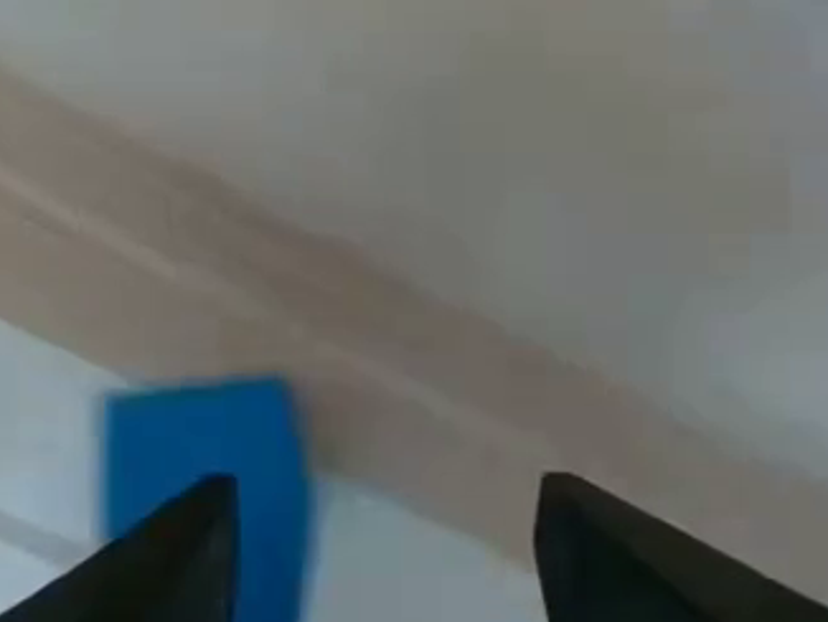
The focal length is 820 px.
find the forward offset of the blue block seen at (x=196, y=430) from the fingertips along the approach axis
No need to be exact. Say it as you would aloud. Two centimetres
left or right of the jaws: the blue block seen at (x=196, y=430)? Left
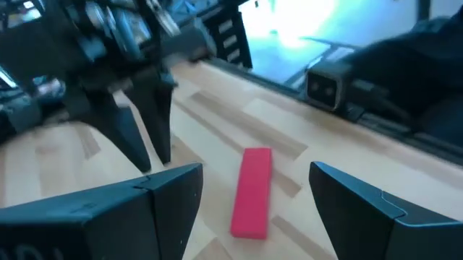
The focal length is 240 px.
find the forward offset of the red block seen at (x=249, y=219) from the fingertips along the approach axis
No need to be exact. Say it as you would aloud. Six centimetres
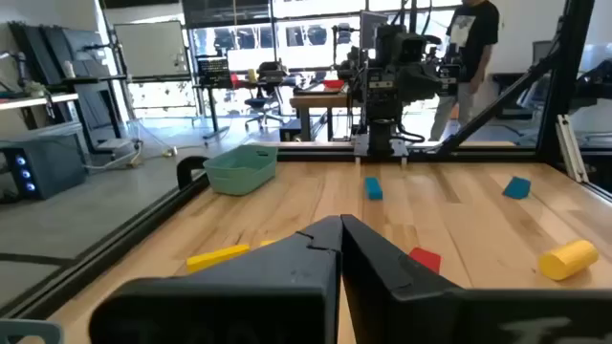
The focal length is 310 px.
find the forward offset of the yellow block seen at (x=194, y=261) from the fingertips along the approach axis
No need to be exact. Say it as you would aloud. Twenty-one centimetres
